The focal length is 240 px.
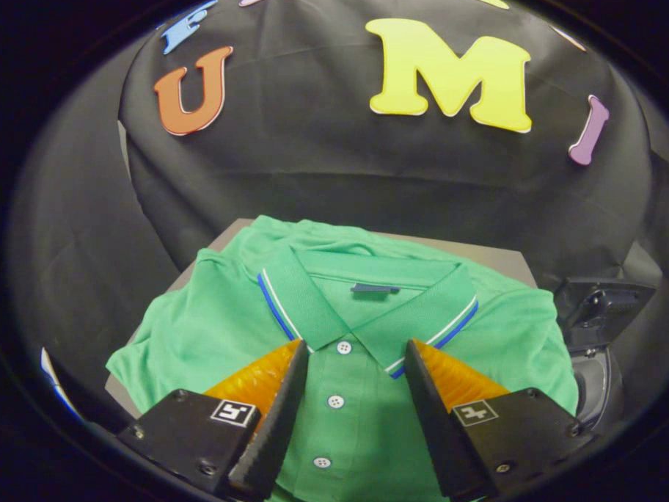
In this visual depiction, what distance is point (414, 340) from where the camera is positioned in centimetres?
12.9

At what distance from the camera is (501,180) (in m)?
0.445

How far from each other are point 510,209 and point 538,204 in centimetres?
10.2

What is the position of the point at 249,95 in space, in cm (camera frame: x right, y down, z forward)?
(-21.3, -41.2, 40.1)

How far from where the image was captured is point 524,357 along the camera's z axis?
10.0cm

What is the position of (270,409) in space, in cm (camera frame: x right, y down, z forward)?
(-2.9, 7.2, 7.2)

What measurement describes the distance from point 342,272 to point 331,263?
0.55 inches

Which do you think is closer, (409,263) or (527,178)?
(409,263)

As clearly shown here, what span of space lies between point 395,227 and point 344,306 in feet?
1.582

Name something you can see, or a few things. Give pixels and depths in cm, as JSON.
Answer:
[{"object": "tabletop", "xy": [508, 260], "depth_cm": 20.6}, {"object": "folded green polo shirt", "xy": [340, 328], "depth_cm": 14.8}]

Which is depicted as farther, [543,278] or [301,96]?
[543,278]

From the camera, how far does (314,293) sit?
6.54 inches

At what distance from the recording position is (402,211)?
0.568 m

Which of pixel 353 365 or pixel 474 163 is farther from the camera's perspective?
pixel 474 163

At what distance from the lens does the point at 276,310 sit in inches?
6.33

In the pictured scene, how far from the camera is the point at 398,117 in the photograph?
0.399m

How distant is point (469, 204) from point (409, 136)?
250mm

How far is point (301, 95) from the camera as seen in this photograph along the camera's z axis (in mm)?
394
